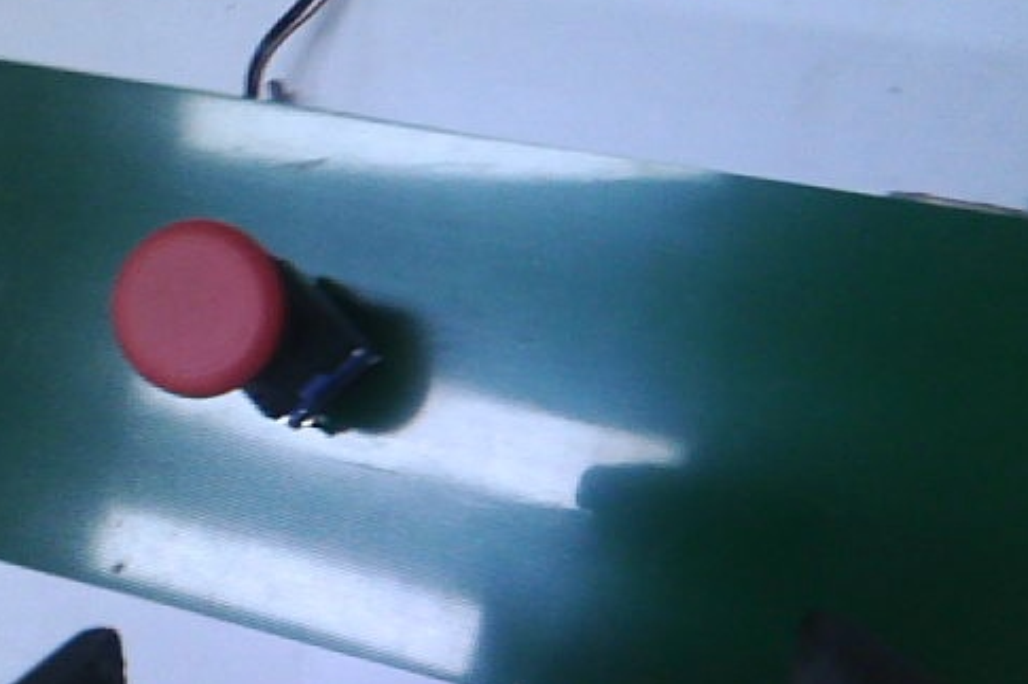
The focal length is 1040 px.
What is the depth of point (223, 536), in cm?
29.0
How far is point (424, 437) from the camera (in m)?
0.282
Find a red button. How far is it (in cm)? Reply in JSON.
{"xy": [200, 306], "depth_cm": 21.7}
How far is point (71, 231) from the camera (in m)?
0.303
